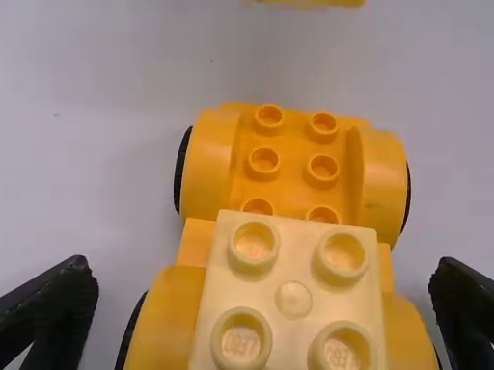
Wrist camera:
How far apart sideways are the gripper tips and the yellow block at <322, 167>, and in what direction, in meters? right: 0.017
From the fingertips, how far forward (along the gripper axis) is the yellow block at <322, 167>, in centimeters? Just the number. 2.2
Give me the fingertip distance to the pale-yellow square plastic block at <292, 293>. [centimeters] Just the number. 3.1
